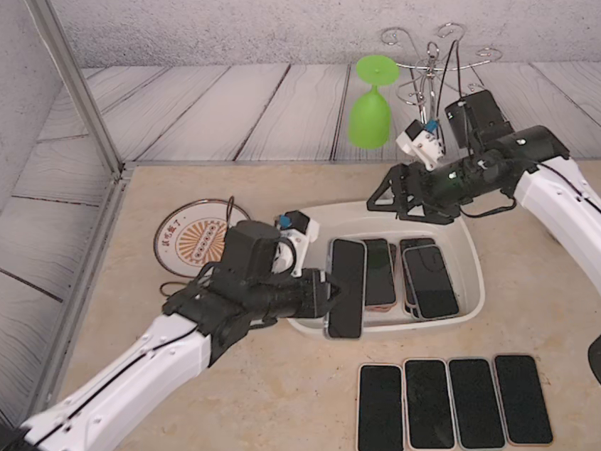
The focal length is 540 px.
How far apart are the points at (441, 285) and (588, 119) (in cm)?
53.9
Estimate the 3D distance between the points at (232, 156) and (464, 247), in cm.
58.7
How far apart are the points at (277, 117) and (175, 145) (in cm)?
25.3
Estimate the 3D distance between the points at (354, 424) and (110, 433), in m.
0.470
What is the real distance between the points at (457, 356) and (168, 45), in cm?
79.7
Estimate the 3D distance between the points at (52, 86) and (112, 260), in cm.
35.5
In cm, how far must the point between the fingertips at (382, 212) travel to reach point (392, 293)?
22.4
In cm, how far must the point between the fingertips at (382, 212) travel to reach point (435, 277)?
23.9
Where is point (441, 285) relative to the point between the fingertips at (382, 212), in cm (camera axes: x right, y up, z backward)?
12.0, -13.6, -15.7
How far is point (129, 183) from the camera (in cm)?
122.1
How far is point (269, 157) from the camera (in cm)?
126.7
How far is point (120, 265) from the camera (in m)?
1.066
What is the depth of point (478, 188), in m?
0.707
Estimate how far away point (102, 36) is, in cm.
103.0
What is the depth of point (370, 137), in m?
1.001
